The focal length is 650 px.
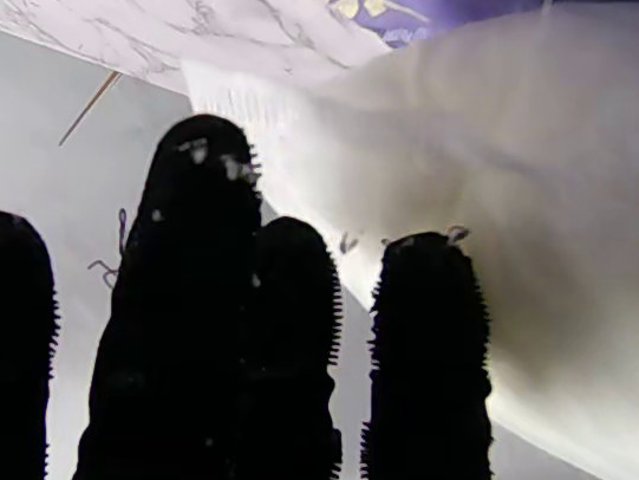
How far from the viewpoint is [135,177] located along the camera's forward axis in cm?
57.4

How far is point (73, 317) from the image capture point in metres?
0.548

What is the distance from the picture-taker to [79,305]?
21.67 inches

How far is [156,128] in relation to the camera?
22.93 inches

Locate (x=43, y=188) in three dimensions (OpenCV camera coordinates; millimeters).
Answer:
(-242, -45, 541)

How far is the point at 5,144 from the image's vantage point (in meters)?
0.528

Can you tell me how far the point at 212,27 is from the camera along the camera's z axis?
0.300 meters

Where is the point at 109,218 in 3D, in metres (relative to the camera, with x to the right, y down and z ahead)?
(-0.190, -0.020, 0.564)

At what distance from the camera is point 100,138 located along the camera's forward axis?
1.844 ft

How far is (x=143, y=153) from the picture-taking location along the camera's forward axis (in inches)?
22.75

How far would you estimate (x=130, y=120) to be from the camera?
1.876 feet

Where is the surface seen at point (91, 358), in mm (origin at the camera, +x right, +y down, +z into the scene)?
(-204, 106, 553)
